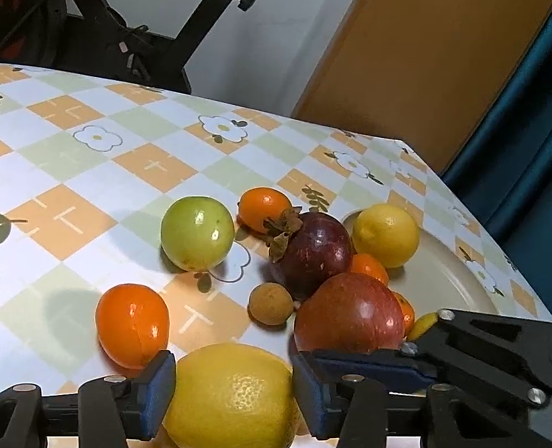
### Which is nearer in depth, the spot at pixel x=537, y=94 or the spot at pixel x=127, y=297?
spot at pixel x=127, y=297

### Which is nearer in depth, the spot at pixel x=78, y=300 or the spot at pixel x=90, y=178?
spot at pixel x=78, y=300

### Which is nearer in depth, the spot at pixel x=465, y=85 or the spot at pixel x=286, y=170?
spot at pixel x=286, y=170

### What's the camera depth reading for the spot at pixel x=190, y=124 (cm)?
42.2

